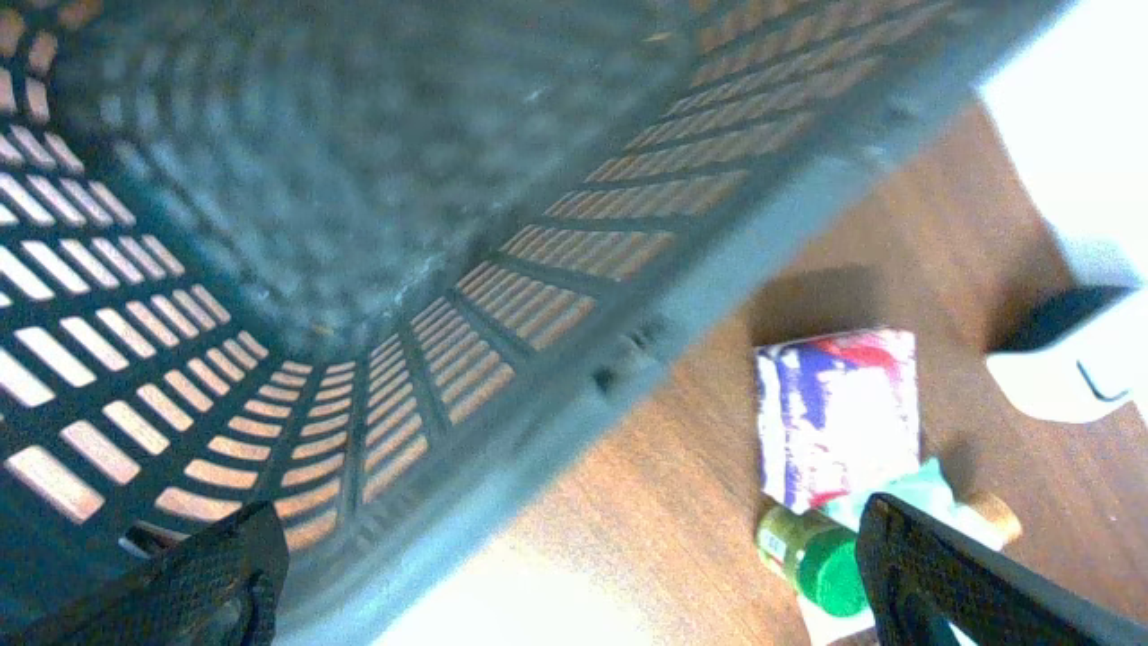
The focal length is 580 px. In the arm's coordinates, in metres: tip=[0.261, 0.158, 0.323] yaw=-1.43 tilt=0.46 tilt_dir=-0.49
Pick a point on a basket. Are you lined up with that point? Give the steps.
Basket: pixel (451, 270)
Going straight down, the gripper lands at: (504, 430)
Gap right in the image ≈ 0.005 m (measured in the arm's xy plane; from this camera angle, the point appears left of the landing spot)
Gap up in the image ≈ 0.044 m
Image right, in the arm's axes = (cos(yaw), sin(yaw)) = (cos(-1.43), sin(-1.43)) = (0.140, -0.990)
Image up, in the arm's axes = (-sin(yaw), cos(yaw)) = (0.990, 0.140)
Move = gap right × image right + gap up × image up = 0.005 × (0.140, -0.990) + 0.044 × (0.990, 0.140) = (0.044, 0.001) m
New position = tip + move = (0.261, 0.158) + (0.044, 0.001) = (0.305, 0.159) m
Distance to move = √(0.044² + 0.001²) = 0.044 m
Lined up (within 0.02 m)? 0.044 ≥ 0.02, so no
